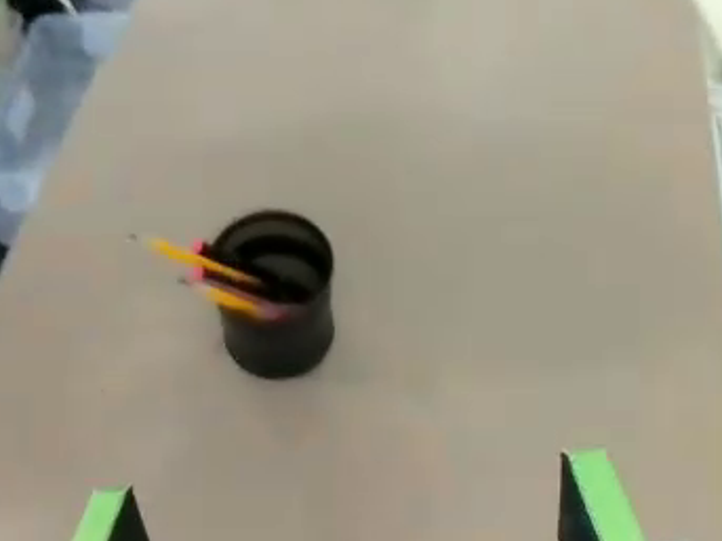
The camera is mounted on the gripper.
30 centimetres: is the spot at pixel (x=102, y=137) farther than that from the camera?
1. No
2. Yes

2

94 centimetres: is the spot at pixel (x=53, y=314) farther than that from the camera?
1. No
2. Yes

1

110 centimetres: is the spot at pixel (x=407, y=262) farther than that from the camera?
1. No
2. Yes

1

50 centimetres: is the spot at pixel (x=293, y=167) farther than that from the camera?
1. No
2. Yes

2

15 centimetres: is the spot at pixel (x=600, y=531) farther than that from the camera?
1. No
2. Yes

1

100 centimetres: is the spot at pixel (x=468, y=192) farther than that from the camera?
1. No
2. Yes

1

